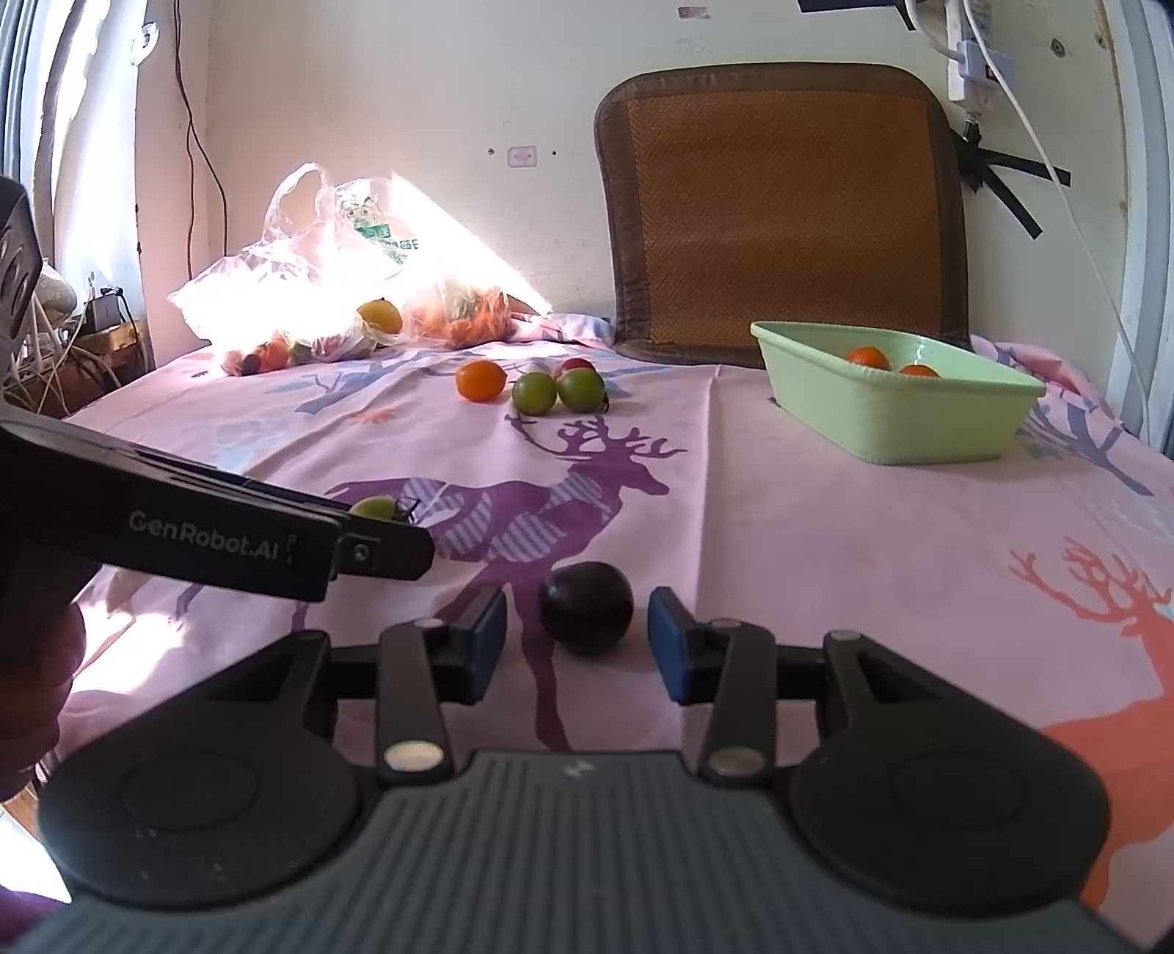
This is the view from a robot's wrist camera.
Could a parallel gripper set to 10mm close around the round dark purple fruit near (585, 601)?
no

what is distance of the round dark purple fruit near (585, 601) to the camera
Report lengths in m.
around 0.151m

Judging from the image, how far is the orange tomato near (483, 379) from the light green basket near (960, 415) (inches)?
around 11.8in

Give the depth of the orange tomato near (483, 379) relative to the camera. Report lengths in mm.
around 365mm

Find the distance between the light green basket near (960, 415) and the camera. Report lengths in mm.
around 243mm

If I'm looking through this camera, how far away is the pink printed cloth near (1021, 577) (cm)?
around 17.0cm

